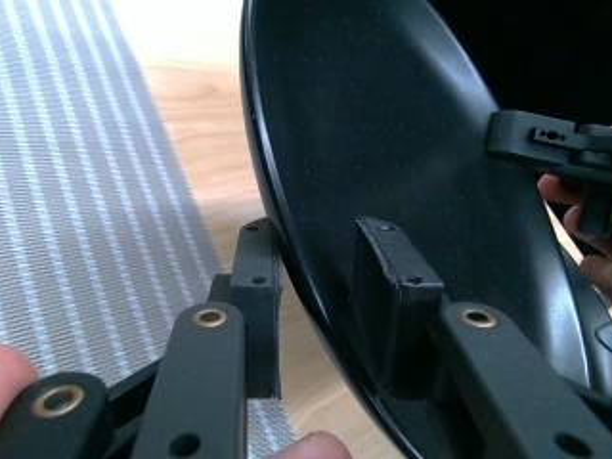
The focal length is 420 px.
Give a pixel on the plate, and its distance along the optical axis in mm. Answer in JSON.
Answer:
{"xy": [383, 144], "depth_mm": 188}

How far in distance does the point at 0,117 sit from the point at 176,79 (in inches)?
4.36

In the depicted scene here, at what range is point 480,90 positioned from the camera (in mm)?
244

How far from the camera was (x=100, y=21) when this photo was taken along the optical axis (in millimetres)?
253

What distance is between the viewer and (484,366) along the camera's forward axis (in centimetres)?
6.2

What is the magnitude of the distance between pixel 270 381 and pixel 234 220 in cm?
16.7

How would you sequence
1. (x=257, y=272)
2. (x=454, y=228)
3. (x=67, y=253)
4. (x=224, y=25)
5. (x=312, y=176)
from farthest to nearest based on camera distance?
(x=224, y=25) → (x=454, y=228) → (x=67, y=253) → (x=312, y=176) → (x=257, y=272)

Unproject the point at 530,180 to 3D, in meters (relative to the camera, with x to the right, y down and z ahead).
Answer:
(0.130, -0.028, 0.248)

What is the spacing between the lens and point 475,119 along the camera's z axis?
0.237 metres

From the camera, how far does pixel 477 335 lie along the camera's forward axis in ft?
0.226

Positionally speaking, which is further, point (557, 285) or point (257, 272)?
point (557, 285)

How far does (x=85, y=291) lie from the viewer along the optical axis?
0.172 m

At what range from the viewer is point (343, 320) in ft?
0.317

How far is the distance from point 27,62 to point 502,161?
26.3 cm

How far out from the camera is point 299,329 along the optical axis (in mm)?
229

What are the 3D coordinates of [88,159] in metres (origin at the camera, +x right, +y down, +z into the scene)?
(-0.110, -0.035, 0.203)

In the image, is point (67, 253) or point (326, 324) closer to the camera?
point (326, 324)

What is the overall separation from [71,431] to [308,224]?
0.082 metres
